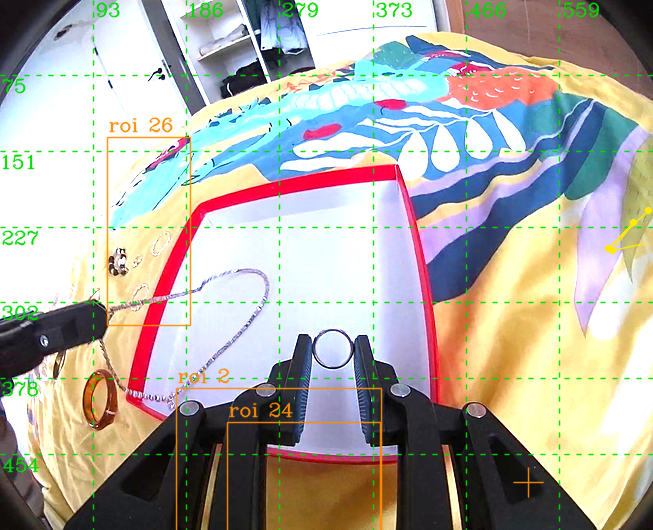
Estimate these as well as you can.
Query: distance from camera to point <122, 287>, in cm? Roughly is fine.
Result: 27 centimeters
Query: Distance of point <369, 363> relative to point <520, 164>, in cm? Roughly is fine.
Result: 26 centimeters
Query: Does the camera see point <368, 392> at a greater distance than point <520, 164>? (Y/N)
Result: N
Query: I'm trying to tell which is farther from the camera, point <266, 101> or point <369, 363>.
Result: point <266, 101>
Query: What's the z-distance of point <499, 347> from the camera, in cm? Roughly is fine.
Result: 12 centimeters
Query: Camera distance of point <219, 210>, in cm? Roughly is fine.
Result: 23 centimeters
